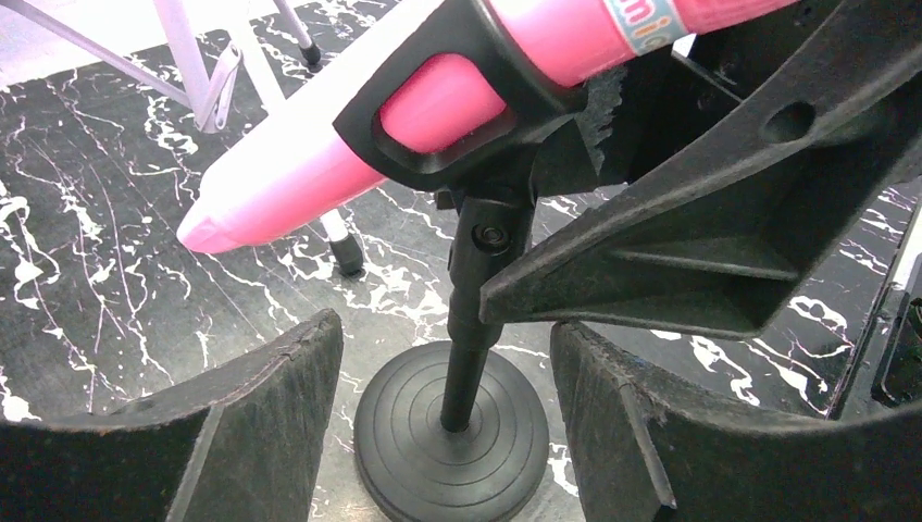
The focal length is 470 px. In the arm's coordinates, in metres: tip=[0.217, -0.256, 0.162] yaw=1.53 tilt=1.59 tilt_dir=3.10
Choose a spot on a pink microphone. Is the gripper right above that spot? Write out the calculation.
Pink microphone: at (289, 173)
Where the gripper would land: (445, 321)
Gap right in the image: about -0.043 m
Gap up in the image: about 0.009 m
Image right, in the arm's axes = (cos(yaw), sin(yaw)) = (cos(1.53), sin(1.53)) = (0.041, 0.999)
Image up, in the arm's axes = (-sin(yaw), cos(yaw)) = (-0.999, 0.041)
Move = gap right * image right + gap up * image up = -0.043 * (0.041, 0.999) + 0.009 * (-0.999, 0.041) = (-0.011, -0.043) m
New position = tip + move = (0.217, -0.256) + (-0.011, -0.043) = (0.206, -0.299) m
Distance to move = sqrt((-0.011)^2 + (-0.043)^2) = 0.044 m
Lined up (within 0.02 m)? 0.044 >= 0.02, so no
